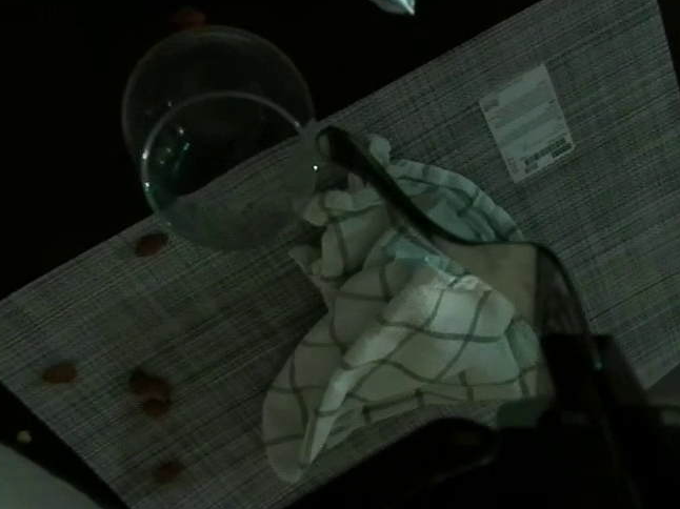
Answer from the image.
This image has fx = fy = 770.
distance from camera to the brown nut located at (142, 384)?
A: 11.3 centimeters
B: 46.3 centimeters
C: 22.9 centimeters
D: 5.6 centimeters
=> B
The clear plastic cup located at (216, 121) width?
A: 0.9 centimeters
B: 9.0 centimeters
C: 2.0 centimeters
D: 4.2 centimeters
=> B
